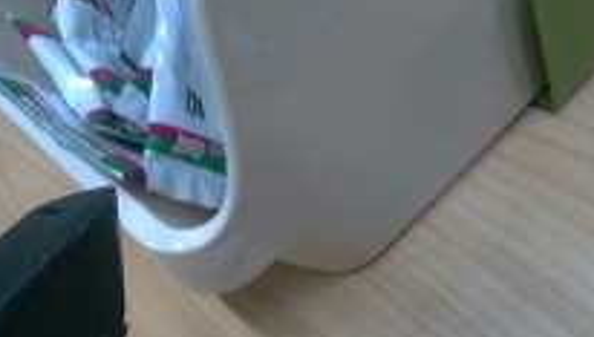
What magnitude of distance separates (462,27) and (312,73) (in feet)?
0.173

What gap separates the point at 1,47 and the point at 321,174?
117mm

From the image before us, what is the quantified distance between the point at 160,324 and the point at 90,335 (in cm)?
10.2

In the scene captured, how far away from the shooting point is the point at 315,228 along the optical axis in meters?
0.148

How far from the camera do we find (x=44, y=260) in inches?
2.82

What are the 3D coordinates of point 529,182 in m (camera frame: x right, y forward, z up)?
(0.072, 0.193, -0.005)

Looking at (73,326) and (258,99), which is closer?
(73,326)

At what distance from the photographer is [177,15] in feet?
0.513

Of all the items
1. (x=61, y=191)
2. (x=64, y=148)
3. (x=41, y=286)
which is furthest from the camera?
(x=61, y=191)

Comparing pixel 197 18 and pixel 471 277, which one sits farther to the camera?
pixel 471 277

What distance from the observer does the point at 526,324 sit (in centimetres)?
16.1

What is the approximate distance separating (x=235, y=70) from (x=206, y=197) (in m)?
0.046

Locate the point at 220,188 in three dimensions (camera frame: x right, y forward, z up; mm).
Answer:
(-18, 148, -5)

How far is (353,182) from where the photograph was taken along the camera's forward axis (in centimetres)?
15.0

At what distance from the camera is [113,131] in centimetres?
15.0

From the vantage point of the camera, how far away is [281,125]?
12.2 centimetres

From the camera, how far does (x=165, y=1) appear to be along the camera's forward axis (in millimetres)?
160

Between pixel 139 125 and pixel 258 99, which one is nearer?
pixel 258 99

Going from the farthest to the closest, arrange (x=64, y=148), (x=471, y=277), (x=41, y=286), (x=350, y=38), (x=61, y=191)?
(x=61, y=191) > (x=471, y=277) > (x=64, y=148) > (x=350, y=38) > (x=41, y=286)

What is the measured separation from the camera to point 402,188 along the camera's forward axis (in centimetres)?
17.1

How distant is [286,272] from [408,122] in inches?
2.32

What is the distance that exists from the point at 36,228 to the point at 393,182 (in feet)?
0.342

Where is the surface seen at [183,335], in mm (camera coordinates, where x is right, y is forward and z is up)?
(-32, 175, -47)
